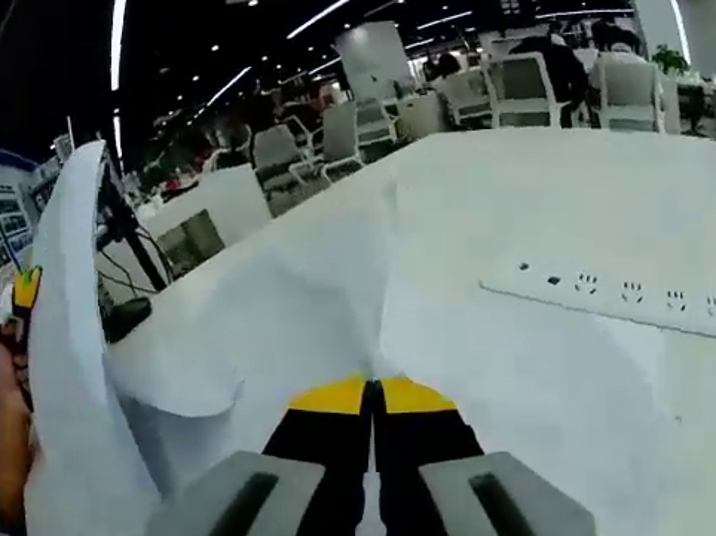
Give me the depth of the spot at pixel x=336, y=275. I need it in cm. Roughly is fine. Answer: 35 centimeters.
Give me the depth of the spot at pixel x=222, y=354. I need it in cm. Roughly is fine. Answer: 29 centimeters.
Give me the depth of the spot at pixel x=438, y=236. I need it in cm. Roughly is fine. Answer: 35 centimeters.
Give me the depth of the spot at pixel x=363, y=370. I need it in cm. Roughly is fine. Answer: 22 centimeters.
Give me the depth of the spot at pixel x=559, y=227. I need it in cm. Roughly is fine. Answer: 28 centimeters.
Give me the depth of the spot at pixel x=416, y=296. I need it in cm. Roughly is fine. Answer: 28 centimeters.
